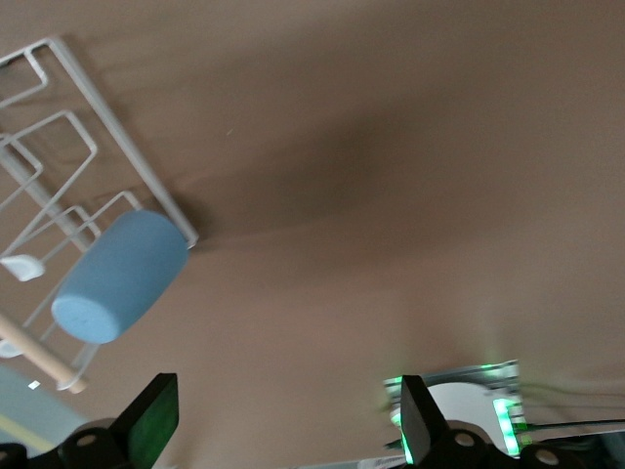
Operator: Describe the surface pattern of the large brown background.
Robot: plain, with soft shadows
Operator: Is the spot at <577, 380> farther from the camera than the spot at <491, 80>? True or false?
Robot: true
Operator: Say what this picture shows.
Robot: A light-blue cup rests on a white wire rack against a plain brown surface, with dark gripper fingers and a white rounded object lit by green light along the bottom.
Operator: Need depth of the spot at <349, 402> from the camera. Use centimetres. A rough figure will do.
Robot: about 63 cm
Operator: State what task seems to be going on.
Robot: The gripper seems to be handling a cup at a dish rack, either placing it or about to pick it up.
